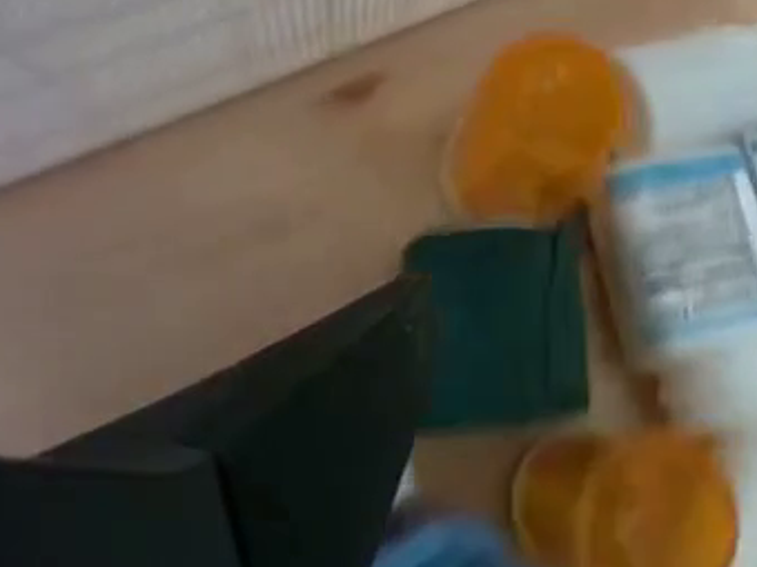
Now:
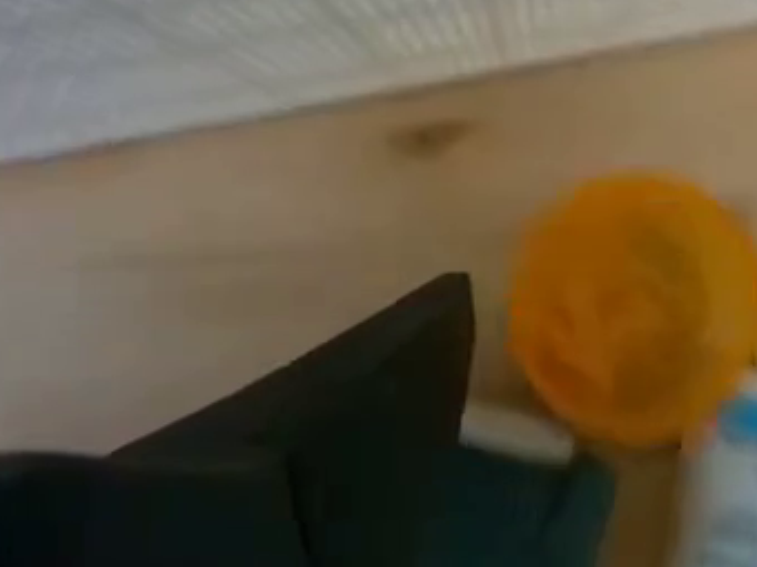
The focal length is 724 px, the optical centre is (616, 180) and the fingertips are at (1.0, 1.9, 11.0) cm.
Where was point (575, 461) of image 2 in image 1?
[557, 224]
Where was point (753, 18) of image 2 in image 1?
out of view
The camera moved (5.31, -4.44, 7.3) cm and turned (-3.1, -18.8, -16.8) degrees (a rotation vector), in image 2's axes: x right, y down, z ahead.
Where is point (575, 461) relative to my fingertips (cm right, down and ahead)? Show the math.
In image 1: (557, 224)
Lens distortion: small
Without the rotation = (557, 224) rotated by (3.1, 18.8, 16.8) degrees = (790, 202)
Disparity in y = 202 − 461 = -259 px
Pixels from centre = 202 − 180 = 22 px
Depth = (focal length × move down − pixels from centre × move ahead) / disparity = (724 × (-4.44) − 22 × 7.3) / (-259) = (-3214.56 − 160.6) / (-259) = -3375.16 / (-259) = 13.0 cm
Right of the camera = (x − centre x) × depth / focal length = (575 − 616) × 13.0 / 724 = -0.7 cm
Down from the camera = (y − centre y) × depth / focal length = (461 − 180) × 13.0 / 724 = 5.0 cm
Offset = (right, down, depth) − fingertips = (-0.7, 5.0, 13.0) − (1.0, 1.9, 11.0) = (-1.7, 3.1, 2.0) cm
Between the fingers? no
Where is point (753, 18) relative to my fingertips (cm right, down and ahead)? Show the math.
In image 1: out of view, so can't triangulate
Depth by eye ≈ 17.3 cm
Right of the camera = (x − centre x) × depth / focal length = (753 − 616) × 17.3 / 724 = 3.3 cm
Down from the camera = (y − centre y) × depth / focal length = (18 − 180) × 17.3 / 724 = -3.9 cm
Offset = (right, down, depth) − fingertips = (3.3, -3.9, 17.3) − (1.0, 1.9, 11.0) = (2.3, -5.8, 6.3) cm
Between the fingers? no
